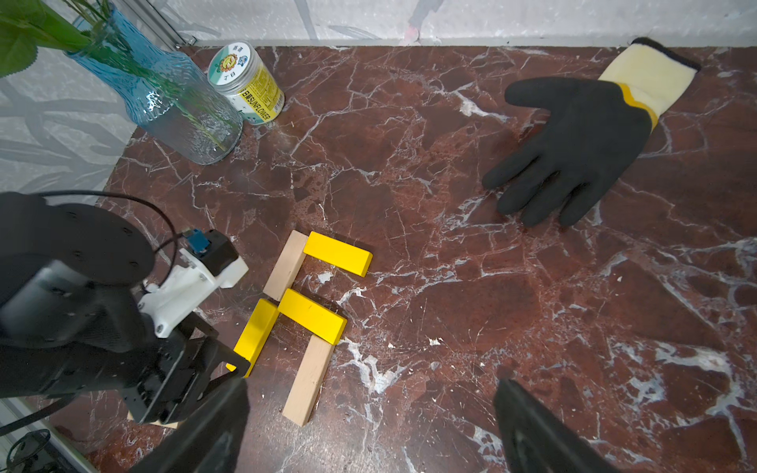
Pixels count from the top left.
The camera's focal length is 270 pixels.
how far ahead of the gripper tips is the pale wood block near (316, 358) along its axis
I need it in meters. 0.161 m ahead.
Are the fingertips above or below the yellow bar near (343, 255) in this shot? In the shot, the fingertips are below the yellow bar near (343, 255).
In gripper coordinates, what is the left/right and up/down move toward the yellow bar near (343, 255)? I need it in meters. To center the yellow bar near (343, 255) on the tool axis, the gripper moves 0.038 m left and 0.086 m down.
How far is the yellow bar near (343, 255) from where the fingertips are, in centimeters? It measures 25.5 cm.
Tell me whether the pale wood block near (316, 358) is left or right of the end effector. Should be left.
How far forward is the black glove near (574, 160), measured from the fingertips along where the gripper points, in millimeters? Looks like 234 mm.
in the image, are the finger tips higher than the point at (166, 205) No.
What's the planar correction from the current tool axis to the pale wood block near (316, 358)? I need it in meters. The gripper should go 0.066 m left and 0.175 m down.
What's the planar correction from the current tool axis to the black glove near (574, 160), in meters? The sideways and vertical offset from the gripper's axis to the black glove near (574, 160) is 0.221 m right and 0.029 m up.
